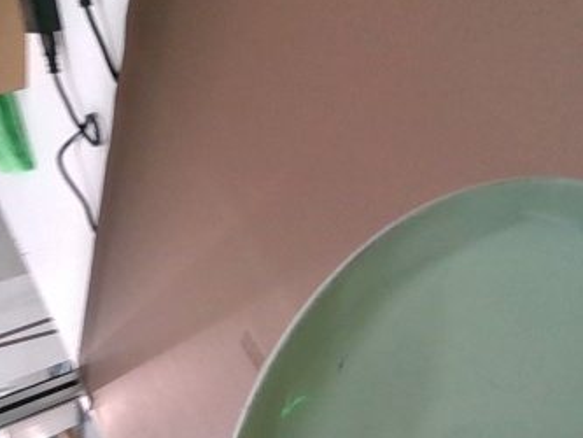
<question>Given the surface at (293,102) and the surface at (358,39), return the one farther from the camera.</question>
<answer>The surface at (293,102)</answer>
<question>How much larger is the depth of the surface at (165,107) than that of the surface at (291,197)? Round it.</question>
<answer>Approx. 12 cm</answer>
<question>closer to camera: the surface at (492,170) or the surface at (240,258)?</question>
<answer>The surface at (492,170)</answer>
<question>camera to the surface at (487,395) distance pls
Round it.</question>
<answer>Approx. 17 cm</answer>
